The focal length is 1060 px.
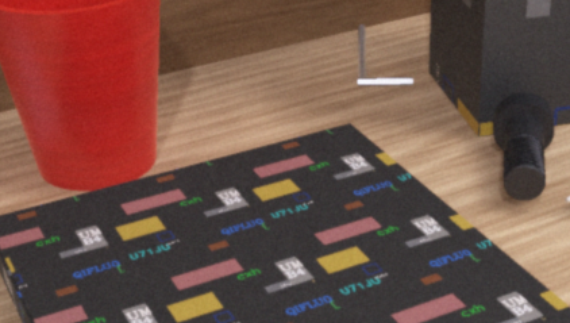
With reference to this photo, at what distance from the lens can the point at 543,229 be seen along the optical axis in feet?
1.263

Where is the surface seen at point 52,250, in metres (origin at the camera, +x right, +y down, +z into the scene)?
(-0.078, 0.030, 0.360)

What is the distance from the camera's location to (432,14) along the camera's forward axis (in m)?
0.488

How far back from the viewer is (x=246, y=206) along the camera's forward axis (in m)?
0.379

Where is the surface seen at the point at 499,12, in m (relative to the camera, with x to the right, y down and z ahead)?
(0.086, -0.059, 0.422)

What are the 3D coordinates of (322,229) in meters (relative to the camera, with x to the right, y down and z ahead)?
(0.013, 0.023, 0.363)

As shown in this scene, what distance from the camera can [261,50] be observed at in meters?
0.539

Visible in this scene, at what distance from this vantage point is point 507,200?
403mm

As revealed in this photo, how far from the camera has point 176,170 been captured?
404mm

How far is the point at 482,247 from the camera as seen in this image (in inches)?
13.71

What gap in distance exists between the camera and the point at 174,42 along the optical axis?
20.28 inches

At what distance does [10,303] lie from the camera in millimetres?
362
